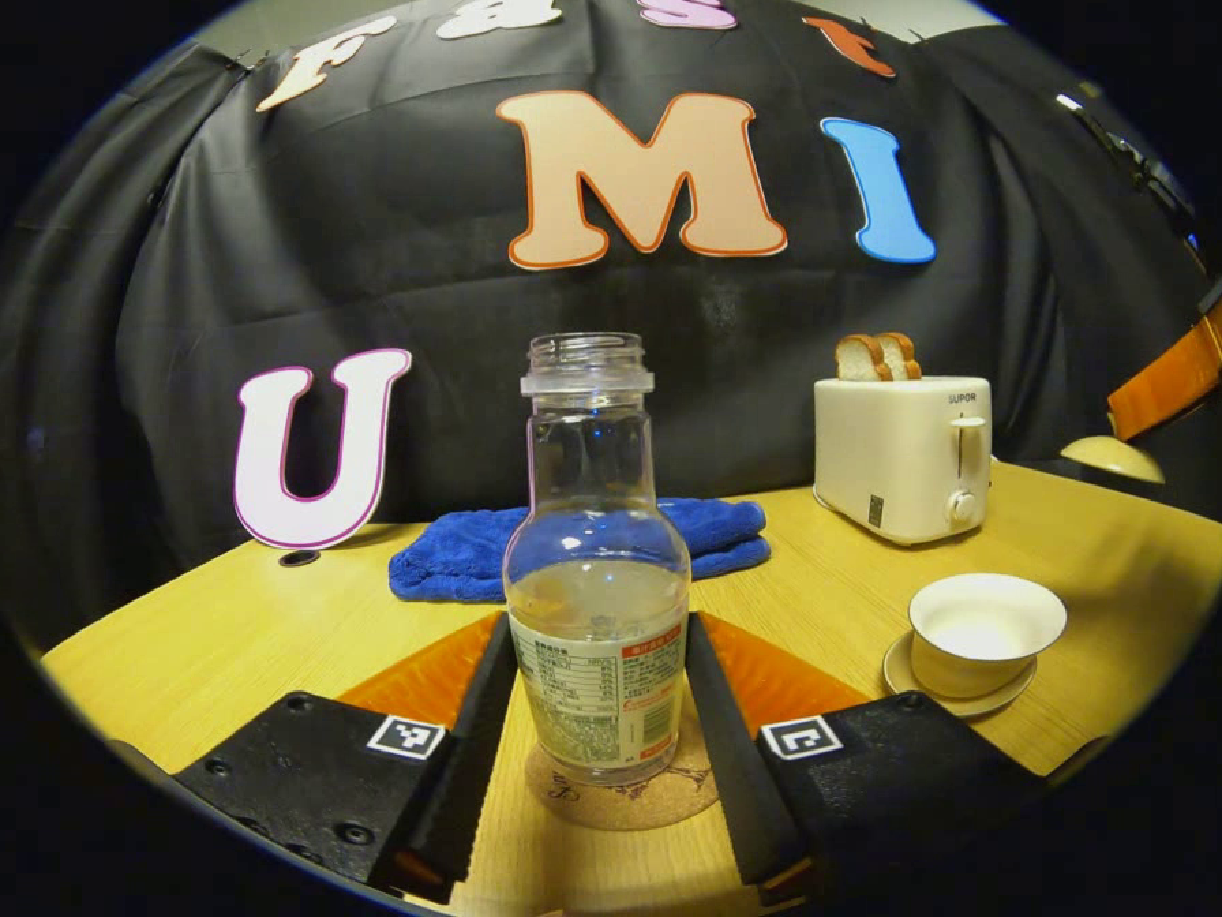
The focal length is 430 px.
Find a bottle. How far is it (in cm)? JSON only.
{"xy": [596, 560], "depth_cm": 10.7}
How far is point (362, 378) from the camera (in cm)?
48.9
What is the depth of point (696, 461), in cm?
53.6
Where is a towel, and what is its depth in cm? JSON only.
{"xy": [445, 566], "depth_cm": 33.2}
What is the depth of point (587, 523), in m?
0.112
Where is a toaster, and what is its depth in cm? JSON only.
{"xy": [906, 434], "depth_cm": 29.2}
